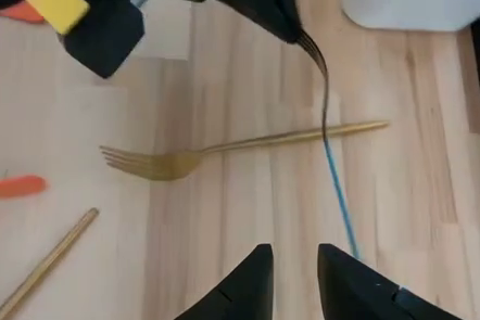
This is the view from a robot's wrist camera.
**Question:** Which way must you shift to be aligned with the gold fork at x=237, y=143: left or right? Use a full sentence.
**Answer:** Measured against the claw, the gold fork at x=237, y=143 lies left.

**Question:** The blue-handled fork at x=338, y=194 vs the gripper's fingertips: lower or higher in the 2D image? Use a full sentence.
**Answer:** In the 2D image, the blue-handled fork at x=338, y=194 appears higher than the gripper's fingertips.

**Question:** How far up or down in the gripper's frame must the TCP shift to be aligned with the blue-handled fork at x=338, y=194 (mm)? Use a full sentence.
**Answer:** In the end effector's frame, the vertical correction needed to align with the blue-handled fork at x=338, y=194 is 36 mm down.

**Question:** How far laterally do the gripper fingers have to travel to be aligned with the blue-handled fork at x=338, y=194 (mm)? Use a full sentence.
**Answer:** Relative to the jaws, the side-to-side position of the blue-handled fork at x=338, y=194 is 43 mm to the right.

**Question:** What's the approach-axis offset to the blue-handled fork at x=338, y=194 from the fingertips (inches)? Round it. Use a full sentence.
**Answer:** Depth-wise, along the approach, the blue-handled fork at x=338, y=194 lies in front of the fingers by 6 in.

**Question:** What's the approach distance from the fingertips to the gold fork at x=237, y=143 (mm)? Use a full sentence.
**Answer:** Depth-wise, along the approach, the gold fork at x=237, y=143 lies in front of the fingers by 160 mm.

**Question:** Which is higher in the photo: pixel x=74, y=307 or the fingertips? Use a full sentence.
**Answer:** In the photo, the fingertips appear higher than pixel x=74, y=307.

